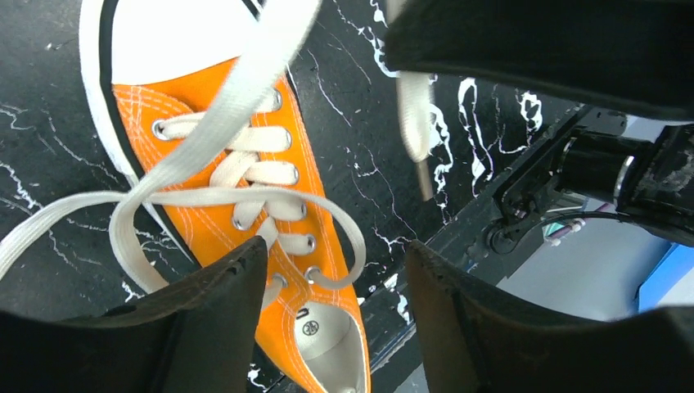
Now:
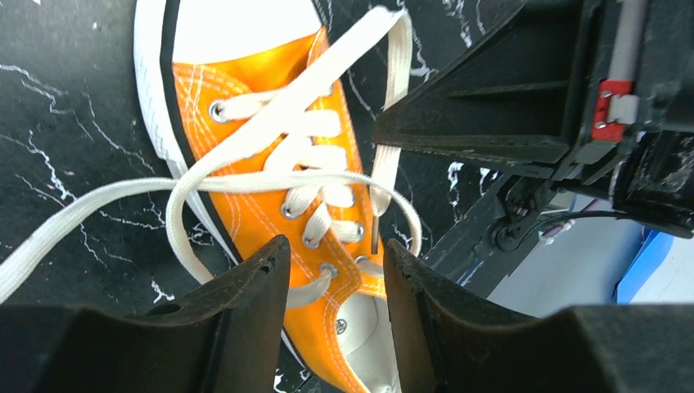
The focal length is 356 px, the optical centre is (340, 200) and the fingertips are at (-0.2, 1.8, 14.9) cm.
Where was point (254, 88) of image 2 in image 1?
[195, 107]
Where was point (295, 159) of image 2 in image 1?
[240, 175]
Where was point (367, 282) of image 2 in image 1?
[320, 292]
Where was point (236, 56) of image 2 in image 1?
[172, 77]
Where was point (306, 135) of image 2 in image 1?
[251, 151]
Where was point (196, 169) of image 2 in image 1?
[142, 184]
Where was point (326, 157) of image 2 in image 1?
[272, 173]
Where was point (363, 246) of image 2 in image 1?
[314, 258]
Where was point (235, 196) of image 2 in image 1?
[185, 208]
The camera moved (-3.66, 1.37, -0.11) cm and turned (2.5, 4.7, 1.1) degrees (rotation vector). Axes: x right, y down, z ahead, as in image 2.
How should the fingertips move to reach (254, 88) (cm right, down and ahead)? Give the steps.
Same point in image 1: (195, 107)
Lens distortion: small
Corrected for the turn = (195, 107) rotated by (-2.5, -4.7, -1.1) degrees = (160, 123)
Shift in x = 160 - 254 = -94 px
Pixels from centre = 160 - 340 = -180 px
Depth = (focal length * move right - pixels from centre * move ahead) / shift = (356 * (-3.66) - (-180) * (-0.11)) / (-94) = (-1302.96 - 19.8) / (-94) = -1322.76 / (-94) = 14.1 cm
Right of the camera = (x - centre x) * depth / focal length = (254 - 340) * 14.1 / 356 = -3.4 cm
Down from the camera = (y - centre y) * depth / focal length = (88 - 200) * 14.1 / 356 = -4.4 cm
From the fingertips = (right, down, depth) - fingertips = (-3.4, -4.4, 14.1) - (-0.2, 1.8, 14.9) = (-3.2, -6.2, -0.8) cm
Between the fingers? no
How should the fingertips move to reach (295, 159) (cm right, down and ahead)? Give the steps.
Same point in image 1: (240, 175)
Lens distortion: small
Corrected for the turn = (240, 175) rotated by (-2.5, -4.7, -1.1) degrees = (208, 192)
Shift in x = 208 - 295 = -87 px
Pixels from centre = 208 - 340 = -132 px
Depth = (focal length * move right - pixels from centre * move ahead) / shift = (356 * (-3.66) - (-132) * (-0.11)) / (-87) = (-1302.96 - 14.52) / (-87) = -1317.48 / (-87) = 15.1 cm
Right of the camera = (x - centre x) * depth / focal length = (295 - 340) * 15.1 / 356 = -1.9 cm
Down from the camera = (y - centre y) * depth / focal length = (159 - 200) * 15.1 / 356 = -1.7 cm
From the fingertips = (right, down, depth) - fingertips = (-1.9, -1.7, 15.1) - (-0.2, 1.8, 14.9) = (-1.7, -3.5, 0.2) cm
Between the fingers? no
